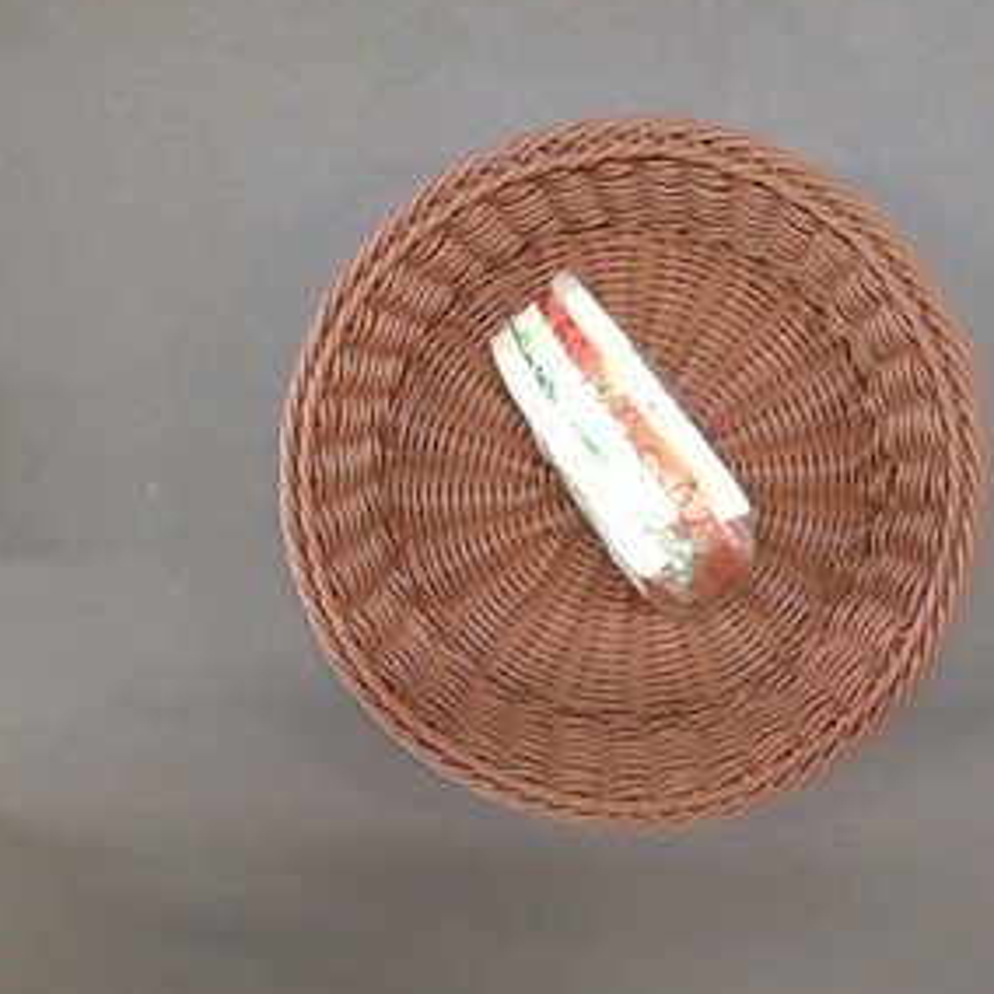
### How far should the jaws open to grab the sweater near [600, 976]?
No sweater in view, so I can't say.

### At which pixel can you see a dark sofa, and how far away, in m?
This photo doesn't show any dark sofa.

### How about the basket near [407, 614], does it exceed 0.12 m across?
yep

